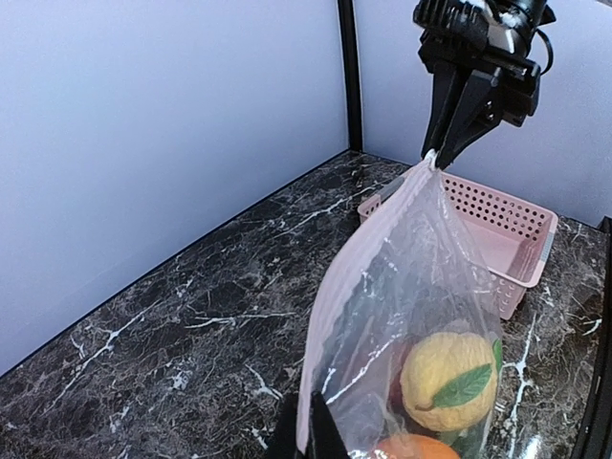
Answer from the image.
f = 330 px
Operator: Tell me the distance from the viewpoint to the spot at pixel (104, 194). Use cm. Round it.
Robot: The distance from the camera to the spot at pixel (104, 194) is 50 cm.
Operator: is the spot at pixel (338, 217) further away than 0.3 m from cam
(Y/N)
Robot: Y
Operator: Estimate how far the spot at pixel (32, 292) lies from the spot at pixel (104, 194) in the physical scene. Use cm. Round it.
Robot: The distance from the spot at pixel (104, 194) to the spot at pixel (32, 292) is 22 cm.
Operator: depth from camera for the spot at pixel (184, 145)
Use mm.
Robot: The z-distance from the camera to the spot at pixel (184, 145) is 585 mm.
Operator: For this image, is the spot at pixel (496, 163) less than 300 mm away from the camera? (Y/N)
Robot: N
